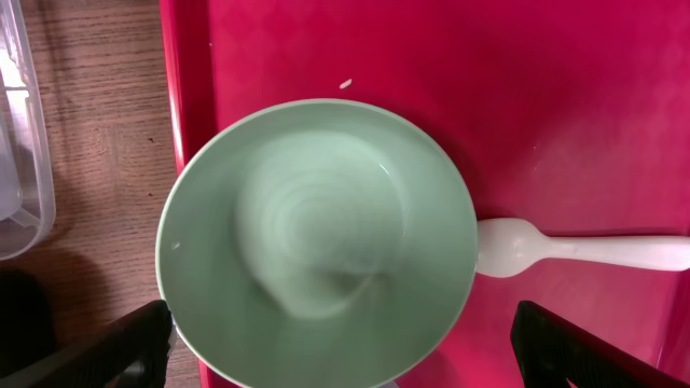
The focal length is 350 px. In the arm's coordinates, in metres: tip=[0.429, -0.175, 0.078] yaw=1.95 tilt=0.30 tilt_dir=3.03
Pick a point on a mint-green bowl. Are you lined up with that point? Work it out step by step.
Mint-green bowl: pixel (317, 241)
Spot straight below the gripper: (320, 231)
Offset right in the picture ≈ -0.001 m
Offset up in the picture ≈ -0.006 m
Picture right, in the arm's axes = (cos(yaw), sin(yaw)) = (cos(1.95), sin(1.95)) = (-0.370, 0.929)
Picture up, in the arm's axes = (-sin(yaw), cos(yaw)) = (-0.929, -0.370)
Move = offset right × picture right + offset up × picture up = -0.001 × (-0.370, 0.929) + (-0.006) × (-0.929, -0.370) = (0.006, 0.001) m
Goal = tip + move = (0.429, -0.175) + (0.006, 0.001) = (0.435, -0.174) m
Distance to move = √(0.006² + 0.001²) = 0.006 m
Lined up (within 0.02 m)? 0.006 < 0.02, so yes
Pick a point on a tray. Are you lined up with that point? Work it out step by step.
Tray: pixel (540, 82)
Spot straight below the gripper: (320, 231)
Offset right in the picture ≈ 0.112 m
Offset up in the picture ≈ 0.075 m
Picture right, in the arm's axes = (cos(yaw), sin(yaw)) = (cos(1.95), sin(1.95)) = (-0.370, 0.929)
Picture up, in the arm's axes = (-sin(yaw), cos(yaw)) = (-0.929, -0.370)
Move = offset right × picture right + offset up × picture up = 0.112 × (-0.370, 0.929) + 0.075 × (-0.929, -0.370) = (-0.111, 0.076) m
Goal = tip + move = (0.429, -0.175) + (-0.111, 0.076) = (0.318, -0.099) m
Distance to move = √((-0.111)² + 0.076²) = 0.135 m
Lined up (within 0.02 m)? 0.135 ≥ 0.02, so no
